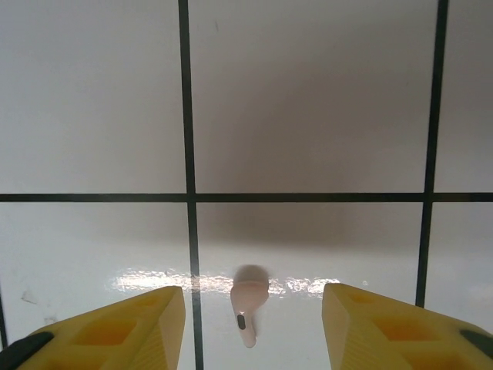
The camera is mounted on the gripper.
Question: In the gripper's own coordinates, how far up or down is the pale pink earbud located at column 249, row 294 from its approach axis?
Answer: The up/down move of the end effector in its own frame that lines it up with the pale pink earbud located at column 249, row 294 is 0.027 m down.

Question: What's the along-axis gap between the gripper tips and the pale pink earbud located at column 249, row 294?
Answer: Only counting the approach direction, the pale pink earbud located at column 249, row 294 is forward of the fingertip plane by 0.029 m.

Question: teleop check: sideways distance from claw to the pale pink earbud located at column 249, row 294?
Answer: Relative to the jaws, the side-to-side position of the pale pink earbud located at column 249, row 294 is 0.001 m to the left.

